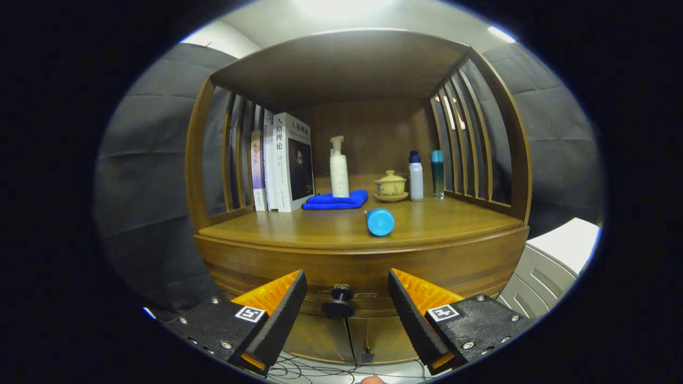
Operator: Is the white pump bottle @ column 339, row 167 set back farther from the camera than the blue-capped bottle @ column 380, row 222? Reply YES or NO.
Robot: YES
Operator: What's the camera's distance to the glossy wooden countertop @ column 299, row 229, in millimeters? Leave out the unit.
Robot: 255
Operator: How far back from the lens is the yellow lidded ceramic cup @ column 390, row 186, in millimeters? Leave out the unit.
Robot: 399
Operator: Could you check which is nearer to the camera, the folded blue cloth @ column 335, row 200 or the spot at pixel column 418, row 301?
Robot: spot at pixel column 418, row 301
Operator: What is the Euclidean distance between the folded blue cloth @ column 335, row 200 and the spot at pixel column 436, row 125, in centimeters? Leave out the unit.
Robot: 39.9
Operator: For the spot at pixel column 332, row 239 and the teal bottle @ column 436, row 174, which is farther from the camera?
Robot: teal bottle @ column 436, row 174
